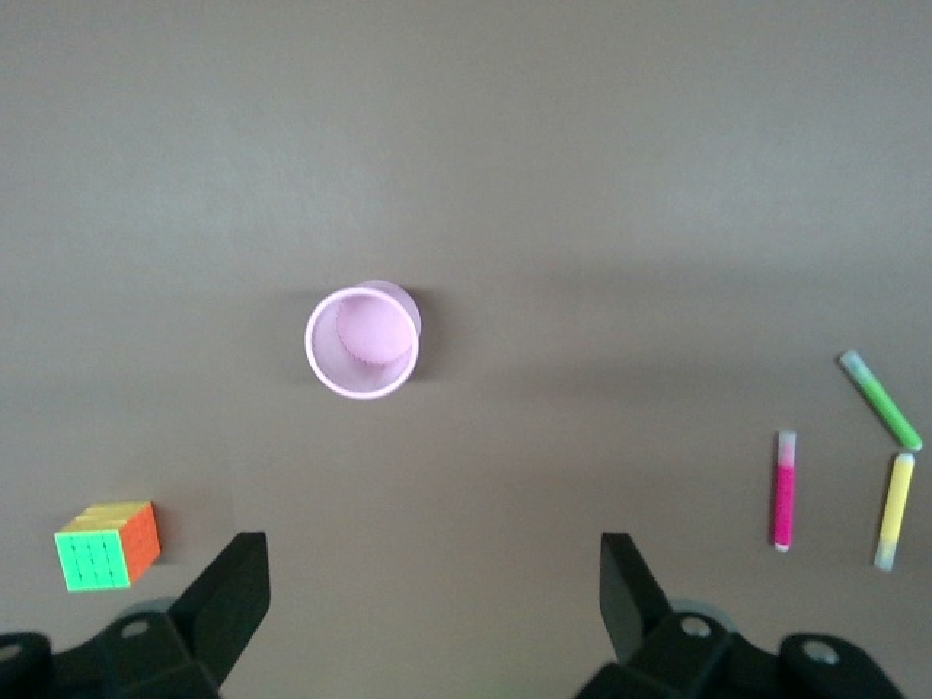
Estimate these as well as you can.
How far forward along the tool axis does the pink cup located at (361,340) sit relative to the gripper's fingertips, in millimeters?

Looking down the gripper's axis, the fingertips are behind the pink cup located at (361,340) by 381 millimeters.

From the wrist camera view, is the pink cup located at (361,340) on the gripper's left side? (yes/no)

yes

